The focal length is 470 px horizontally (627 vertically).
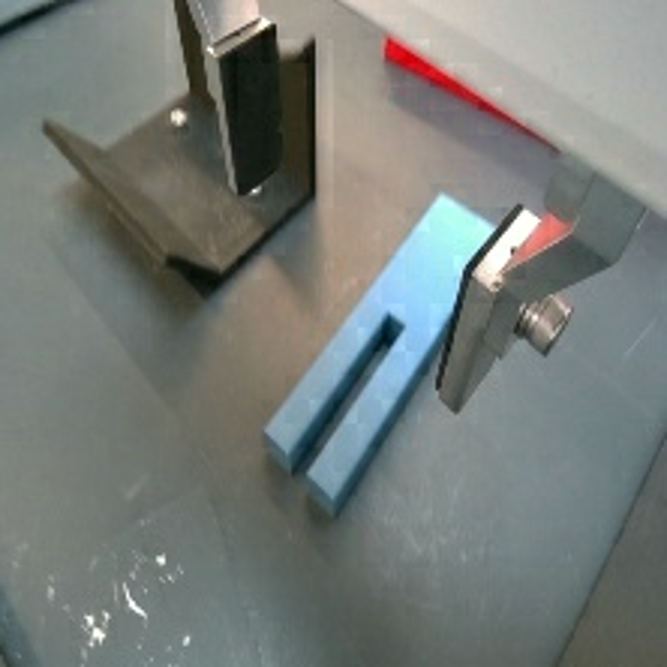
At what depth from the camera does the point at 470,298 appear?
11.3cm

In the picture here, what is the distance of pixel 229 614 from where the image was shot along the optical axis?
0.18 m

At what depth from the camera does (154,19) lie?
0.40 meters

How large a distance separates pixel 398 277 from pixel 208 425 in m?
0.11

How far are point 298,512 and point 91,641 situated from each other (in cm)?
8.9

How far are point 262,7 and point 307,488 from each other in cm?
33.4

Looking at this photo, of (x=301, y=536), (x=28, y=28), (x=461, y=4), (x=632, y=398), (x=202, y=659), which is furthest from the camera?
(x=28, y=28)

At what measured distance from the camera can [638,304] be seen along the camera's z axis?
0.850ft

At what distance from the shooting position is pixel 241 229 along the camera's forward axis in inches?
10.67

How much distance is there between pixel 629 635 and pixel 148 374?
219mm

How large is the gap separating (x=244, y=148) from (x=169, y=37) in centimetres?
27.8

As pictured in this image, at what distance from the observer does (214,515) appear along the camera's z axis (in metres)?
0.20

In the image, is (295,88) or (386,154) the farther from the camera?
(386,154)

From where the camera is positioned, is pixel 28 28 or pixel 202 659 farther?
pixel 28 28

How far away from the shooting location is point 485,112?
340 millimetres

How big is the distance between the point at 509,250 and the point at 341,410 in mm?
129

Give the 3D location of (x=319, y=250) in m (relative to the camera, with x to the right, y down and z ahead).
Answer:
(-0.008, -0.036, 0.274)

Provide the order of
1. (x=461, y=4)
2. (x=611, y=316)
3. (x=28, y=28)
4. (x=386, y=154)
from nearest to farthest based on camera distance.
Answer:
(x=461, y=4)
(x=611, y=316)
(x=386, y=154)
(x=28, y=28)

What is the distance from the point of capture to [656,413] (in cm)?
22.7

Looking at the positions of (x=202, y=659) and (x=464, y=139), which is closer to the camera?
(x=202, y=659)

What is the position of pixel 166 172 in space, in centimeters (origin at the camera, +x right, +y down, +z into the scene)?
(-10.5, -7.6, 29.3)

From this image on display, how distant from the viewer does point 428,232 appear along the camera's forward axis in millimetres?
260

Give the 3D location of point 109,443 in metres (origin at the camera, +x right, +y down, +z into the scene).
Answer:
(-0.105, 0.039, 0.215)
